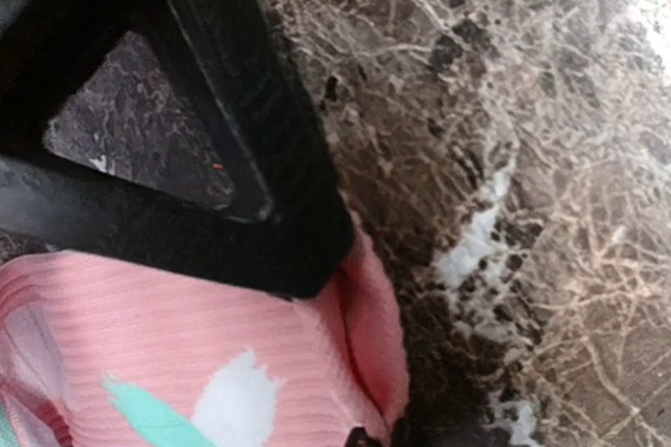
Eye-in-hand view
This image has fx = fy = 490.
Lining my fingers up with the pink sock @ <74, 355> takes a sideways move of 4.0 in to the left.
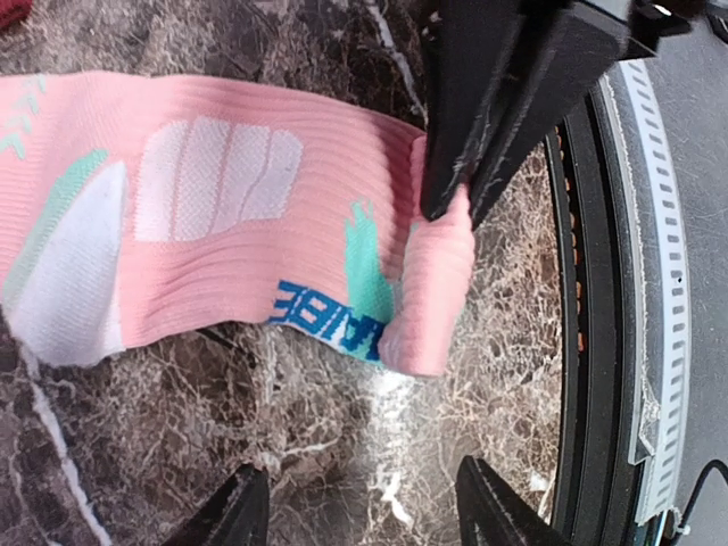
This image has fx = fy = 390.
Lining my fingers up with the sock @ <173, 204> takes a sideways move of 2.3 in to the left.
